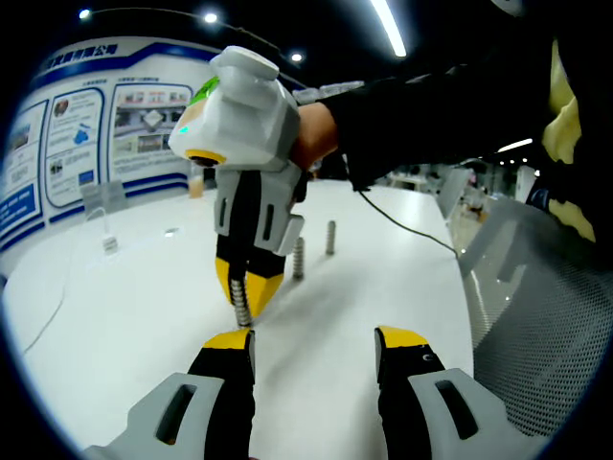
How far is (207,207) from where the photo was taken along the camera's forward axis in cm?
64.3

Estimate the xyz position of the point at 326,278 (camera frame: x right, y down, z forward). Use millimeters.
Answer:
(21, 59, 275)

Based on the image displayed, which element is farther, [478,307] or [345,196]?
[345,196]

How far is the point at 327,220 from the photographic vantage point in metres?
0.54

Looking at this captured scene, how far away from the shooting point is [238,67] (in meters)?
0.07

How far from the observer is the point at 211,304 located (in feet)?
0.67

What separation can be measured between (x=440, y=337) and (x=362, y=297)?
0.354 ft

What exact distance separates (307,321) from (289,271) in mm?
102

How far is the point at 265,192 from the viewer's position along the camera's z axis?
5.62 inches

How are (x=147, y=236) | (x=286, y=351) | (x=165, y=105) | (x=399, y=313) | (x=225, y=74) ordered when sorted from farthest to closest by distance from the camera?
(x=165, y=105) → (x=147, y=236) → (x=399, y=313) → (x=286, y=351) → (x=225, y=74)

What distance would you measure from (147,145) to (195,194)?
1397 millimetres

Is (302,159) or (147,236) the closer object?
(302,159)

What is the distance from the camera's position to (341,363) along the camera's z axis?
0.15 metres

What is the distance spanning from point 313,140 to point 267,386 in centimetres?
19.2

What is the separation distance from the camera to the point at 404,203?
0.87m

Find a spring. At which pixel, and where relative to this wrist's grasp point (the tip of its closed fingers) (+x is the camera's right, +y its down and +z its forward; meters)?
[241,312], offset (-0.066, 0.012, 0.052)

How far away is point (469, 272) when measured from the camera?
298 millimetres

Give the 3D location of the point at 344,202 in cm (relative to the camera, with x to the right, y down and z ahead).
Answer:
(13.3, -13.0, 79.2)
